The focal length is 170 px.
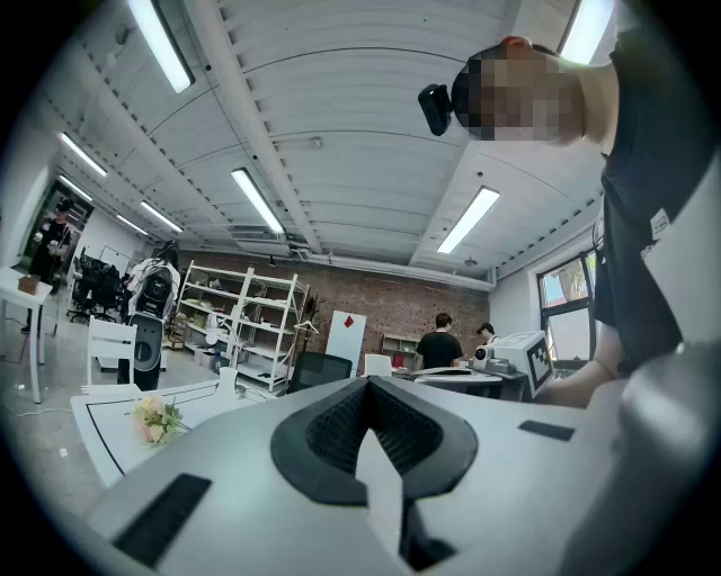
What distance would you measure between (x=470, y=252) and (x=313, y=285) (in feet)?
10.092

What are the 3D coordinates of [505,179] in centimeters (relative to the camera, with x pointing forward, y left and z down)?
(125.4, -146.6, -114.7)

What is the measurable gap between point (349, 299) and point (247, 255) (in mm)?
2804

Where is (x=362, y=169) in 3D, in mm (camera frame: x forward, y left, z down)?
(1633, 5, -1333)

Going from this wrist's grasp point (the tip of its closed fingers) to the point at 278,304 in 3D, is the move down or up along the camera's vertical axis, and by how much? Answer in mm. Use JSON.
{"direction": "down", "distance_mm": 182}

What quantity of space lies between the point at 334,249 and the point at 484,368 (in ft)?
11.938

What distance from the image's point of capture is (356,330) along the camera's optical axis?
2581 mm

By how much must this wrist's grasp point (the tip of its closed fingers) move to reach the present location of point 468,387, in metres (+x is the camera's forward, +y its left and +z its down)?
(0.032, -0.098, 0.045)

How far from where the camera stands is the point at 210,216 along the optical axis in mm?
2493

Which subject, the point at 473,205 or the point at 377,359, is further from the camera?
the point at 377,359

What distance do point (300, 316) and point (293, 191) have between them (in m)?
2.228

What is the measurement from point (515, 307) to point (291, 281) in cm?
408.2

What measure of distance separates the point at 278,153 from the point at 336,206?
3.409 ft

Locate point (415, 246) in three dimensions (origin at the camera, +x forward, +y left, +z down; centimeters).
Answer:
(292.2, -93.9, -78.4)

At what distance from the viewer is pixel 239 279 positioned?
3.188 m

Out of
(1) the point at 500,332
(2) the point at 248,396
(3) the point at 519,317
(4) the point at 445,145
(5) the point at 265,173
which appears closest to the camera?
(2) the point at 248,396

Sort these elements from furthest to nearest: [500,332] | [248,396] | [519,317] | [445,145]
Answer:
[500,332], [519,317], [445,145], [248,396]

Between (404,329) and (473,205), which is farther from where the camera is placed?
(404,329)

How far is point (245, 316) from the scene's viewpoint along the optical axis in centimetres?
283.0

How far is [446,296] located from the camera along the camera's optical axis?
331.7cm

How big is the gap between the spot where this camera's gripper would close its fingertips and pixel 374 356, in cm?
271.2

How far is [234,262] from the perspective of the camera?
365.1 centimetres

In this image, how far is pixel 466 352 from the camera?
3.009 meters

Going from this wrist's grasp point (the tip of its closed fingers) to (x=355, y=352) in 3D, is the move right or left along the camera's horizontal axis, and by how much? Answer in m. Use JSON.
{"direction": "left", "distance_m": 0.118}

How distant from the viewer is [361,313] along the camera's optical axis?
3.279 m

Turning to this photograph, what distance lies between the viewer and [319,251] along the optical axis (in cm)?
348.7
